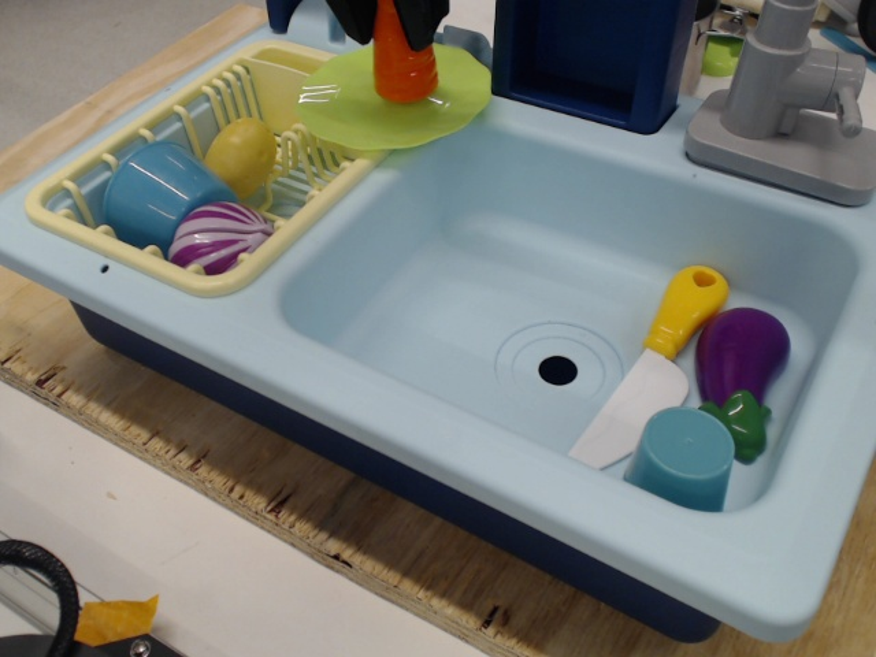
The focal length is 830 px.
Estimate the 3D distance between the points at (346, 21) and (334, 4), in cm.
1.0
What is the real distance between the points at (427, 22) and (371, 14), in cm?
4.4
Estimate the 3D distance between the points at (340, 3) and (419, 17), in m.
0.039
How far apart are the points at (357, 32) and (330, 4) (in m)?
0.019
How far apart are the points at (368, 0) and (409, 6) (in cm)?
4.2
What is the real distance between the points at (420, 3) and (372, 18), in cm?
5.2
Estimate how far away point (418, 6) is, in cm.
35.6
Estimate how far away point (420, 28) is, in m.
0.368
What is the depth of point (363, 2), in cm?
38.8
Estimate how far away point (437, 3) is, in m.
0.382
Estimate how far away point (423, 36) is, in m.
0.372
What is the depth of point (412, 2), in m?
0.355
